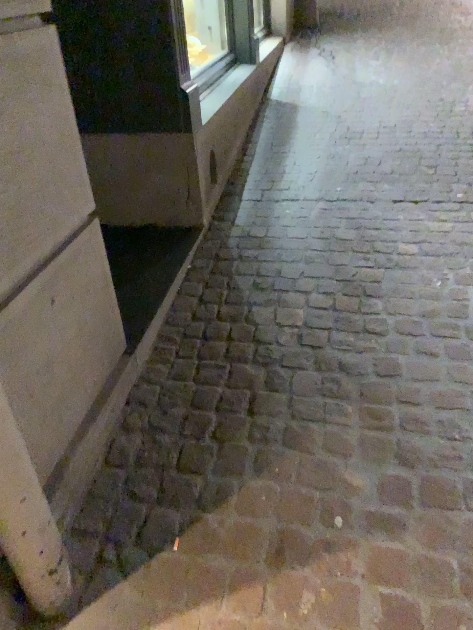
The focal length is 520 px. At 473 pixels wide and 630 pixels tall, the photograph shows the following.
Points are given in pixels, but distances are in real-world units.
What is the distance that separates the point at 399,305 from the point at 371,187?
110 centimetres

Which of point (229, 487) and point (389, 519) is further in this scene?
point (229, 487)

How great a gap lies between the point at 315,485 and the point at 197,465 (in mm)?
330

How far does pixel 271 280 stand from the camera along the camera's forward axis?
2205 millimetres

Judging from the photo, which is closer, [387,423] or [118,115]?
[387,423]

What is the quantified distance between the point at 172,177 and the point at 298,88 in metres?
2.57

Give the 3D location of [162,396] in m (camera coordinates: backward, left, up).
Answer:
(-1.69, 0.24, -0.28)

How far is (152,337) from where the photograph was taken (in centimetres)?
189

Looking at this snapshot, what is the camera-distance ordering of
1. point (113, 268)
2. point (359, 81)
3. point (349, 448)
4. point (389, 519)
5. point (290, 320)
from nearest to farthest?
point (389, 519), point (349, 448), point (290, 320), point (113, 268), point (359, 81)

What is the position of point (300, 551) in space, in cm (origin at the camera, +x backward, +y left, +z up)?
(-125, -16, -58)

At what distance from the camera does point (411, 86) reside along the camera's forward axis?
4.40m

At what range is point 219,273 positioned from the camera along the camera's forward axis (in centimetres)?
230

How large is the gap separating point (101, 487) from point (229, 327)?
0.76 m

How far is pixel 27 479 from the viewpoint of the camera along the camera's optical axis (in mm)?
962

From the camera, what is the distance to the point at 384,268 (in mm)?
2223

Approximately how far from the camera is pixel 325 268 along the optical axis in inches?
88.7

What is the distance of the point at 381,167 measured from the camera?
3.08 metres

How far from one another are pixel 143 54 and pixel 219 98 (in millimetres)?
1120

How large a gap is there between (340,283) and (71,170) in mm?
1206

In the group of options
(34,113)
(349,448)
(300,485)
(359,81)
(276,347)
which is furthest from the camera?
(359,81)

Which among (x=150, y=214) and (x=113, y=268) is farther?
(x=150, y=214)

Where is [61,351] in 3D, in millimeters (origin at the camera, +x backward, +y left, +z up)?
(-1313, 437, -110)

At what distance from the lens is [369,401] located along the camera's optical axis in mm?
1621
